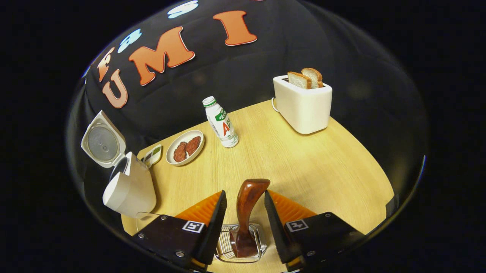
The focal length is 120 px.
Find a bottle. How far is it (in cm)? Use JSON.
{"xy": [221, 122], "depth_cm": 34.5}
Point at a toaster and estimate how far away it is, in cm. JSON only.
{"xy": [303, 104], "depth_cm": 27.2}
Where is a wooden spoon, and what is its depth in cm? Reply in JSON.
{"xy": [246, 212], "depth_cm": 11.9}
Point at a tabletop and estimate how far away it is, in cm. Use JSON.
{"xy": [303, 163], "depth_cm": 28.2}
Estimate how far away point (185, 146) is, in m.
0.498
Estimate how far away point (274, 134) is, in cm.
39.9
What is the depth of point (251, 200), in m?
0.116
